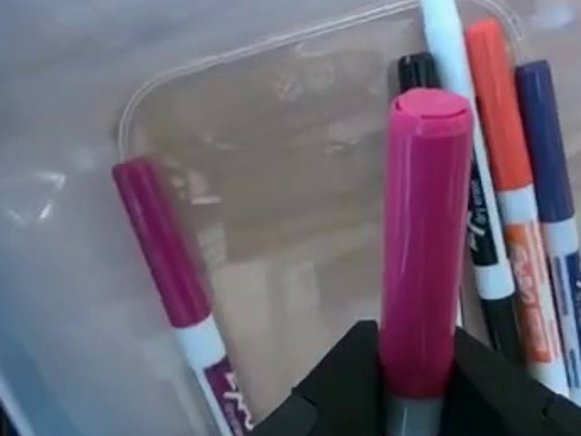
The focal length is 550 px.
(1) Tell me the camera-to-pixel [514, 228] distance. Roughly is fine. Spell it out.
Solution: six inches
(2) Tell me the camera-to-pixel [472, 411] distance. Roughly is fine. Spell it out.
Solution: three inches
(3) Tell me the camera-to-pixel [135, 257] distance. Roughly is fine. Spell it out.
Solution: six inches
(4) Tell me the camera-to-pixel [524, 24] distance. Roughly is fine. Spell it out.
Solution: six inches
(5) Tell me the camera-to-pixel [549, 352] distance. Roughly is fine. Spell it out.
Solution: six inches
